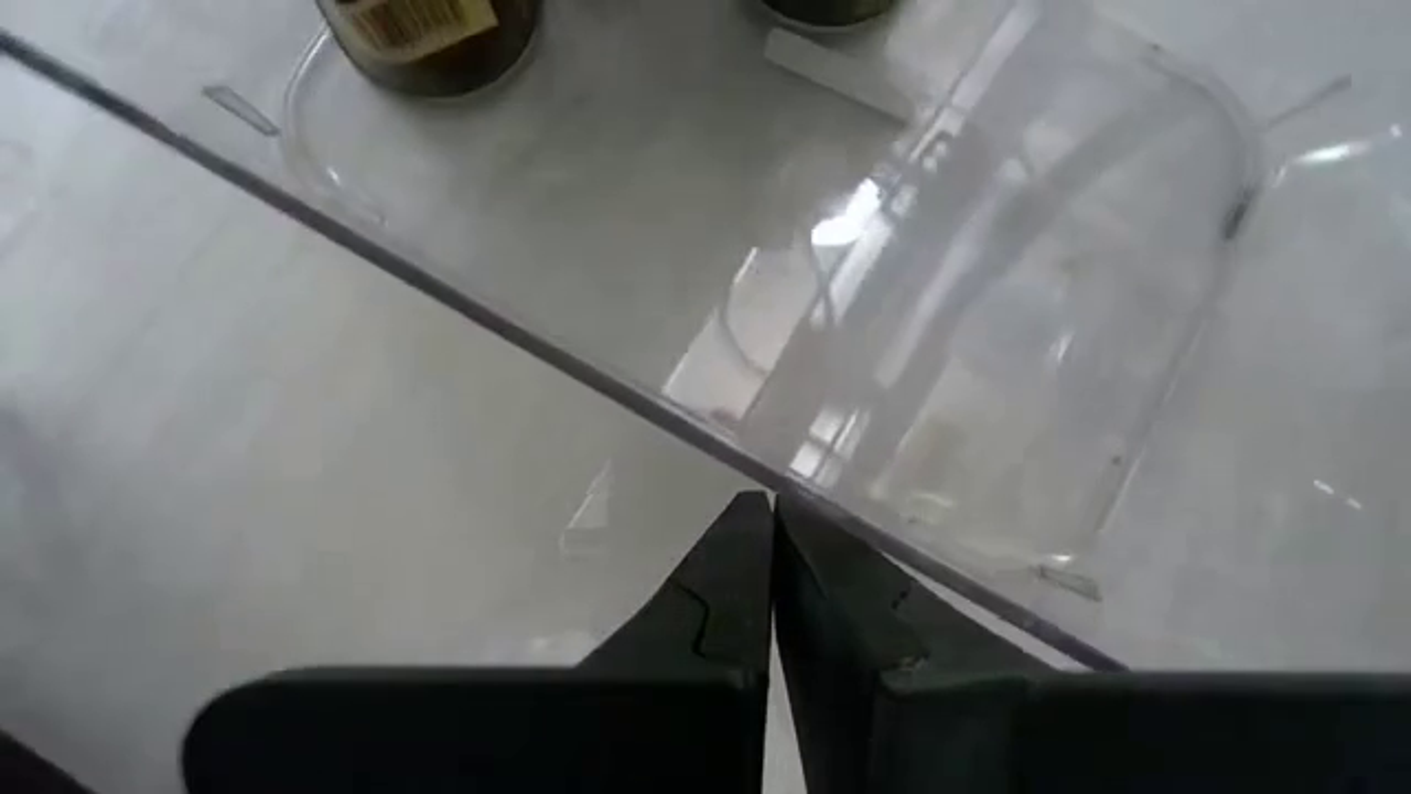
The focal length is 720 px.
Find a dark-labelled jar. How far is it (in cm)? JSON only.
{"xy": [433, 47], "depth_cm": 18.0}
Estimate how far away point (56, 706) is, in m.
0.17
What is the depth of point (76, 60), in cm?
18.2
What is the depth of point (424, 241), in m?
0.18
